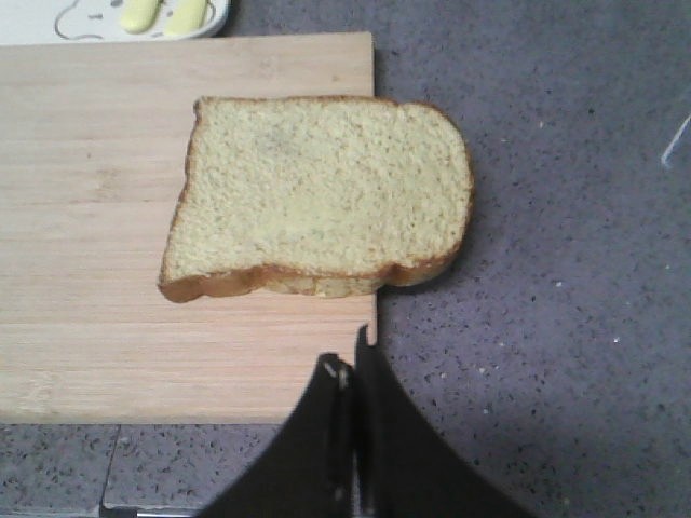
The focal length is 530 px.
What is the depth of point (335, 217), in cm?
24.6
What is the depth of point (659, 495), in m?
0.209
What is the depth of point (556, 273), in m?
0.261
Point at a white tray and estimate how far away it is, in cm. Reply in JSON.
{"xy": [29, 22], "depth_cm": 38.6}
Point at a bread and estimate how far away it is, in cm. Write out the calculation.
Location: (329, 196)
Opposite edges: (179, 199), (471, 199)
Size in pixels = 471 − 179 = 292 px
Real size ≈ 13.9 cm
Distance from the camera = focal length × real size ÷ size in pixels = 530 × 13.9 ÷ 292 = 25.2 cm
